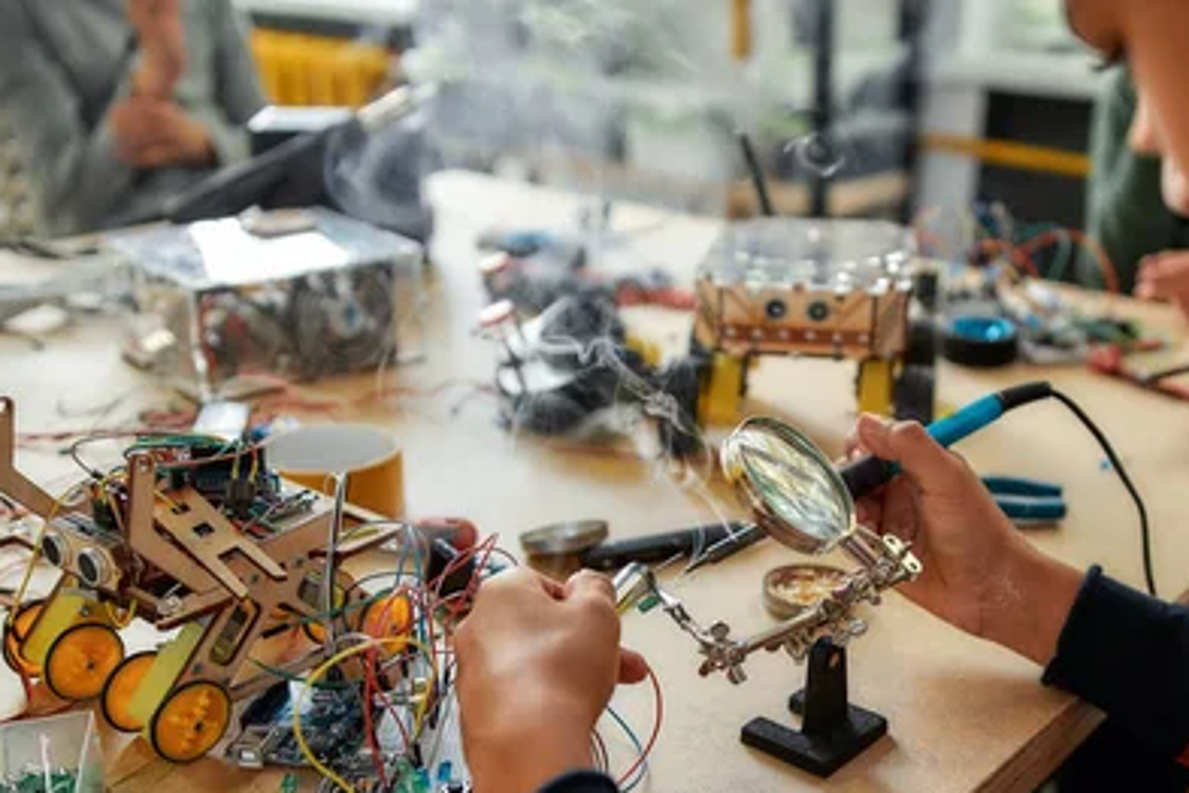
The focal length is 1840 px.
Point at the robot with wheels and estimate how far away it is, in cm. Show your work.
Pixel: (173, 579)
Opposite edges: (10, 612), (397, 531)
Span in the image = sqrt((397 - 10)^2 + (612 - 531)^2) = 395 px
Real span: about 18.1 cm
Depth = focal length * real span / span in the image = 1840 * 18.1 / 395 = 84.3 cm
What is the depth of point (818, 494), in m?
0.892
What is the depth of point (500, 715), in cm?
76.5
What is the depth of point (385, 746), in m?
0.845
